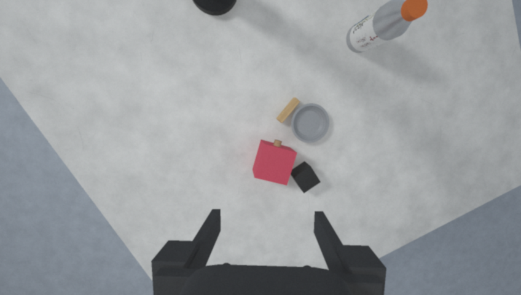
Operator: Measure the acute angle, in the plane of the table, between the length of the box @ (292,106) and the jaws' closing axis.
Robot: About 50 deg.
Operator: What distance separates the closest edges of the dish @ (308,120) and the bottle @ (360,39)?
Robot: About 13 cm.
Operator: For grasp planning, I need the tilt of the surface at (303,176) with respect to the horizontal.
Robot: About 0 deg.
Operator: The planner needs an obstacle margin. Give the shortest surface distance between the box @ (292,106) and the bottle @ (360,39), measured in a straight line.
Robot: About 15 cm.
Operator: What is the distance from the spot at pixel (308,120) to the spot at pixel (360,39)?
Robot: About 17 cm.
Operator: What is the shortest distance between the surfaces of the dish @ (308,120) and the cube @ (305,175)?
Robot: About 4 cm.
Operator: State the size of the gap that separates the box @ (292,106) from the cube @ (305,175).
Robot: About 10 cm.
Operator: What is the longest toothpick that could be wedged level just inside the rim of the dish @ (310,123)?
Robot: About 7 cm.
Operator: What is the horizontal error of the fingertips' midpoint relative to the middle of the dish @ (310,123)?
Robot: About 14 cm.
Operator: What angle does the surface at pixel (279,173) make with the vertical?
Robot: About 90 deg.
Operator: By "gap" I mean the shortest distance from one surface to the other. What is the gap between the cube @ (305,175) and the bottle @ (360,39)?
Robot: About 25 cm.
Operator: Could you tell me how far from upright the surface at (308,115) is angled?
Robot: About 90 deg.
